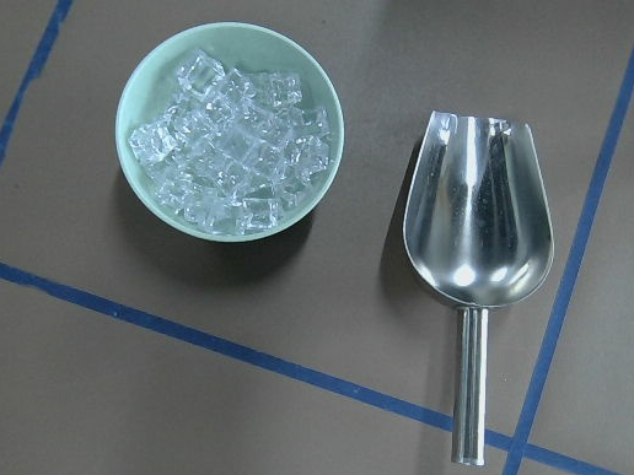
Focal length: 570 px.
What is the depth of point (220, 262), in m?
0.389
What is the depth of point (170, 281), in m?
0.385
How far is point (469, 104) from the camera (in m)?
0.411
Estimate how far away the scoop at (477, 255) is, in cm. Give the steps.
True span ~ 23.6 cm
Edge pixels: (477, 118), (477, 464)
Span in pixels = 464 - 118 = 346 px
Depth = focal length * true span / span in pixels = 570 * 23.6 / 346 = 38.9 cm
